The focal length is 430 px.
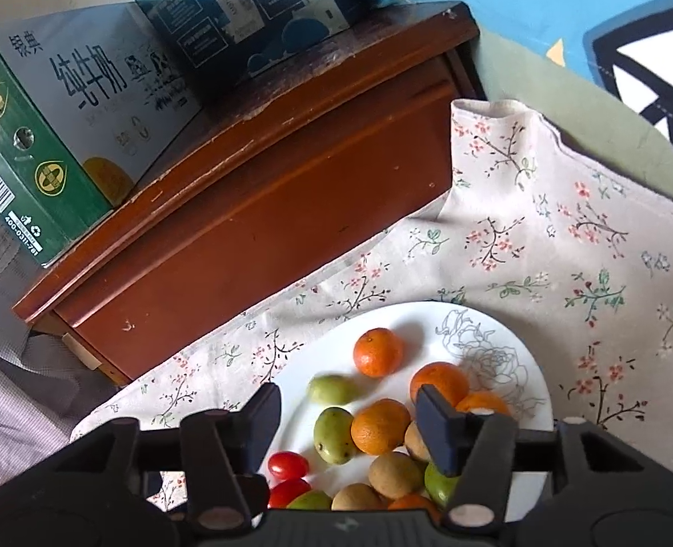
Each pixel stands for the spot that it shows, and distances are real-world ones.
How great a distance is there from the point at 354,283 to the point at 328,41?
26.3 cm

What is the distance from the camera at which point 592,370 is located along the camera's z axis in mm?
208

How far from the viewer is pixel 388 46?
0.28 meters

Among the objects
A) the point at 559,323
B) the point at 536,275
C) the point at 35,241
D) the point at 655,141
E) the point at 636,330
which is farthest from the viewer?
the point at 35,241

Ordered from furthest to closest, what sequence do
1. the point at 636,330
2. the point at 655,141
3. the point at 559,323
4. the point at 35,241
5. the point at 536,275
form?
the point at 35,241 > the point at 536,275 > the point at 559,323 > the point at 636,330 > the point at 655,141

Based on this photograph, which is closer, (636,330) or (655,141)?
(655,141)

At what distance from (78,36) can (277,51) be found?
243 mm

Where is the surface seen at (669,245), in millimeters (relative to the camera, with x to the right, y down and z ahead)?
(162, -16, 161)

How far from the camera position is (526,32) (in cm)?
20.4

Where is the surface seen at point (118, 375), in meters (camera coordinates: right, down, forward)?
(-0.250, 0.114, 0.432)

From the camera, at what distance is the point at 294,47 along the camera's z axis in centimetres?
46.6

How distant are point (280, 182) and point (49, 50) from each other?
25.3 cm

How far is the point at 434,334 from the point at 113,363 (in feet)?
1.14

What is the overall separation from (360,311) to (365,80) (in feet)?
0.59

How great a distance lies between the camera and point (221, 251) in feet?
1.19

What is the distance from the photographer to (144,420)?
38.7 centimetres

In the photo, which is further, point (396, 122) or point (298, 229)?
point (298, 229)

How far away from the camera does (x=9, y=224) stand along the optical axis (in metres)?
0.30

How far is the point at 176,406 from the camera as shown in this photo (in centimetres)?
37.9

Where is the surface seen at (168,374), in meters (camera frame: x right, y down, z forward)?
(-0.176, 0.103, 0.413)

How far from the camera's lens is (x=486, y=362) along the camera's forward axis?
24.0 cm

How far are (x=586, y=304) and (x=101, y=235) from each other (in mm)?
365

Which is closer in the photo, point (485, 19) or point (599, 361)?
point (599, 361)
